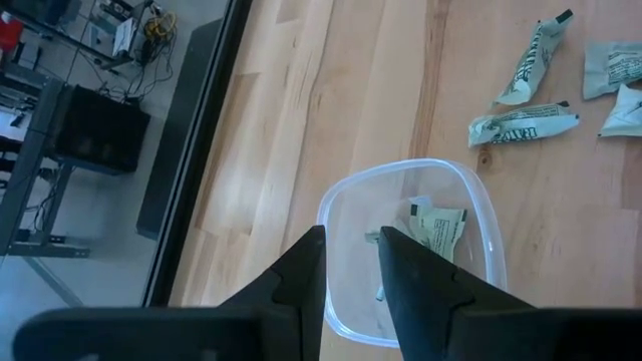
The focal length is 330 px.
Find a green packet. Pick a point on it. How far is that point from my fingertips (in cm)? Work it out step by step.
Where the fingertips would meet: at (354, 240), depth ≈ 11.0 cm
Green packet: at (536, 121), depth ≈ 16.9 cm
Ahead = object depth - fingertip depth = 16.9 - 11.0 = 5.9 cm
Right of the fingertips ≈ 10.1 cm
Down from the fingertips ≈ -5.1 cm
Distance = sqrt(ahead^2 + right^2 + down^2) = sqrt(5.9^2 + 10.1^2 + (-5.1)^2) = 12.8 cm
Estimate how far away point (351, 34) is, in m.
0.275
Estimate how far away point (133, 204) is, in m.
2.241
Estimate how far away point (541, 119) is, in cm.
16.7
